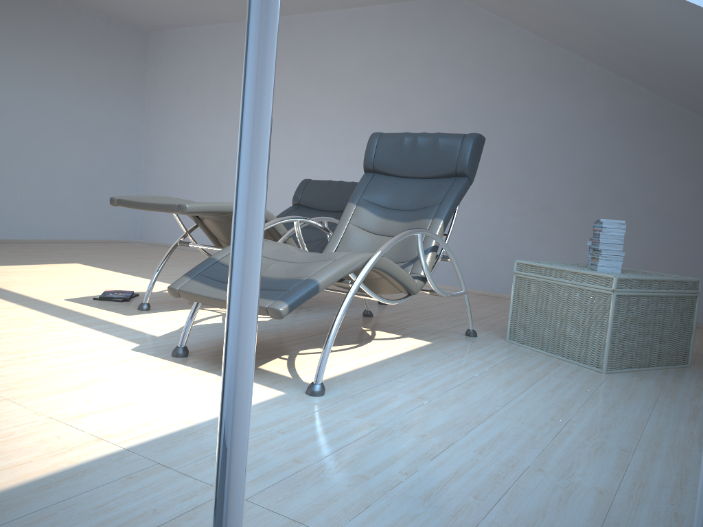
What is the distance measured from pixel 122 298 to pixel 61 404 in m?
2.05

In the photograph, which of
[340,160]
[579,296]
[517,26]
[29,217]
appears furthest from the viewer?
[29,217]

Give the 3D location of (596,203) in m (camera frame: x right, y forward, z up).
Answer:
(2.20, 5.45, 0.54)

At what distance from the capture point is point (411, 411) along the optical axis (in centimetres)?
229

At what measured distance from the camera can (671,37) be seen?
126 inches

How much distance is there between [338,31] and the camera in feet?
22.4

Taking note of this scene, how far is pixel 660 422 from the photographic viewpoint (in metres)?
2.41

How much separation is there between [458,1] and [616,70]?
1798 millimetres

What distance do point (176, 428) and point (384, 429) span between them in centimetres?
68

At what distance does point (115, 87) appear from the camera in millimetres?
8088

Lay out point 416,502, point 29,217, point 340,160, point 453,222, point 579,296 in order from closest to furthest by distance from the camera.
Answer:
point 416,502 → point 579,296 → point 453,222 → point 340,160 → point 29,217

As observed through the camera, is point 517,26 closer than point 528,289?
No

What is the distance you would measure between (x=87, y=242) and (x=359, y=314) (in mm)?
5158

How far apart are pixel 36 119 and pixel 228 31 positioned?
2544 mm

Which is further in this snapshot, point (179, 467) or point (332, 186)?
point (332, 186)

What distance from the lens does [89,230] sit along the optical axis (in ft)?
26.3

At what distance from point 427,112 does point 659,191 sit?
2.35 meters

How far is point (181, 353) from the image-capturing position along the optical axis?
2.77 m

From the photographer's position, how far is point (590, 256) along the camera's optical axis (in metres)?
3.62

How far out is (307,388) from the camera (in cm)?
247

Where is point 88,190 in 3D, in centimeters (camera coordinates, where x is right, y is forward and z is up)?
(-343, 793, 95)

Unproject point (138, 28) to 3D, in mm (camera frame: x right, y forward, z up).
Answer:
(-2899, 8279, 3197)

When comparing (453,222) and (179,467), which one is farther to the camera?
(453,222)
